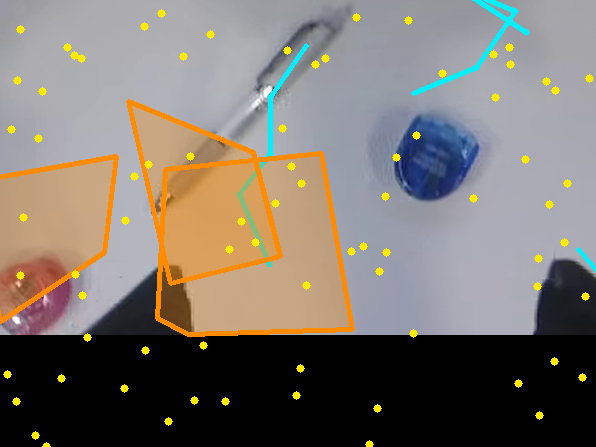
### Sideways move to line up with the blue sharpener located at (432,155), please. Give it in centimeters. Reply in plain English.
The arm's lateral step to align the jaws with the blue sharpener located at (432,155) is 4.0 cm right.

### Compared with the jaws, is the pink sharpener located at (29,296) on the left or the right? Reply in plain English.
From the hand's current position, the pink sharpener located at (29,296) is to the left.

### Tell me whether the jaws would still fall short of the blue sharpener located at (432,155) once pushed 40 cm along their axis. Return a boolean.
False

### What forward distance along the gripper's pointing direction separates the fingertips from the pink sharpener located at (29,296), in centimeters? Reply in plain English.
Measured along the approach axis, the fingertips are short of the pink sharpener located at (29,296) by 22.5 cm.

